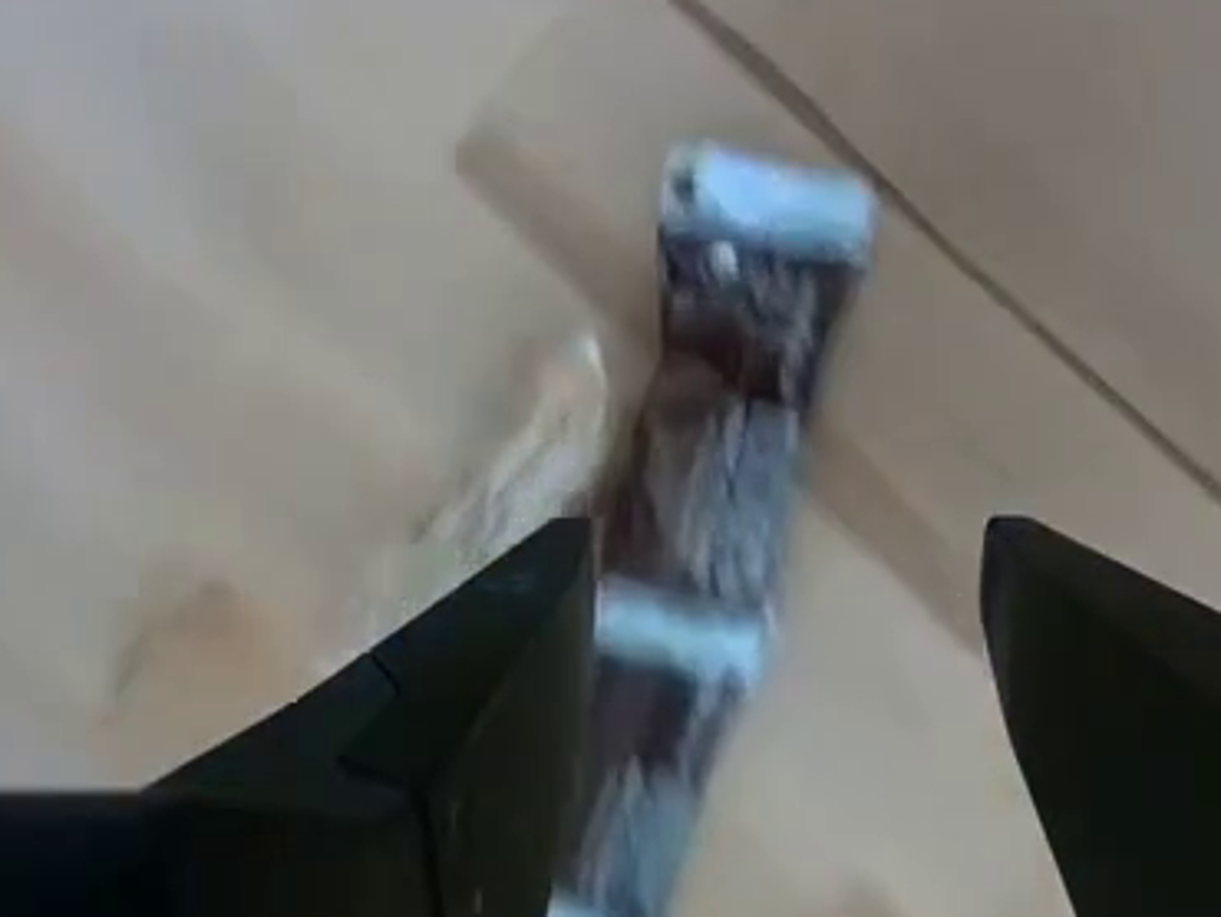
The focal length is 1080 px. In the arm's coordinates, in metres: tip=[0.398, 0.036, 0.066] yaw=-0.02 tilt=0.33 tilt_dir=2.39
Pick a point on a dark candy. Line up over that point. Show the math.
Dark candy: pixel (717, 450)
Where the gripper would land: (882, 451)
Error right in the picture ≈ -0.024 m
Error up in the picture ≈ 0.002 m
Picture right, in the arm's axes = (cos(yaw), sin(yaw)) = (cos(-0.02), sin(-0.02)) = (1.000, -0.020)
Picture up, in the arm's axes = (-sin(yaw), cos(yaw)) = (0.020, 1.000)
Move = error right · picture right + error up · picture up = -0.024 · (1.000, -0.020) + 0.002 · (0.020, 1.000) = (-0.024, 0.002) m
Goal = tip + move = (0.398, 0.036) + (-0.024, 0.002) = (0.374, 0.038) m
Length of the move = √((-0.024)² + 0.002²) = 0.024 m
Lined up already (within 0.02 m)? 0.024 ≥ 0.02, so no
